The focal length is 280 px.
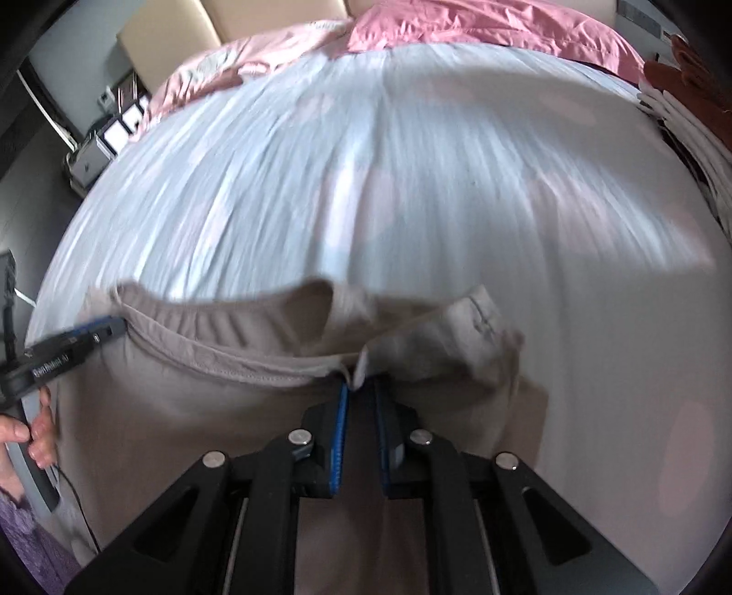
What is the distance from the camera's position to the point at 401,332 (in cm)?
11.1

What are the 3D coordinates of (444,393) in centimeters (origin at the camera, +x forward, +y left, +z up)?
(11.3, -3.5, -3.7)

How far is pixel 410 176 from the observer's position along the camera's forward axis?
174 mm

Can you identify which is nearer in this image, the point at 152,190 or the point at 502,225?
the point at 502,225

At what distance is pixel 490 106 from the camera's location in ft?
0.654

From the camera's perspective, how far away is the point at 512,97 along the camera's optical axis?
20.4cm

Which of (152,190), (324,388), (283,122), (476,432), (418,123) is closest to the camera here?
(476,432)

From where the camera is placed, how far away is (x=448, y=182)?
6.47 inches

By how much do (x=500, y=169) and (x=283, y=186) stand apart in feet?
0.532

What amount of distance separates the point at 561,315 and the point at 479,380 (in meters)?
0.057

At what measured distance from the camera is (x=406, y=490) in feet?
0.209

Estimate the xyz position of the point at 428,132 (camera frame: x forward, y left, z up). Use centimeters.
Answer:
(19.3, -5.5, 14.4)

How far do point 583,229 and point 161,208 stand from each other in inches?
15.65

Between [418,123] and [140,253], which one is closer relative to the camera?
[418,123]

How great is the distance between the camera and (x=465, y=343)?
107 millimetres

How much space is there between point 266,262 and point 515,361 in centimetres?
15.0

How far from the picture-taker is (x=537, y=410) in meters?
0.100

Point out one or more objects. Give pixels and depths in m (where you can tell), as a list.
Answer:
- beige headboard [169, 32]
- garment [206, 412]: 0.133 m
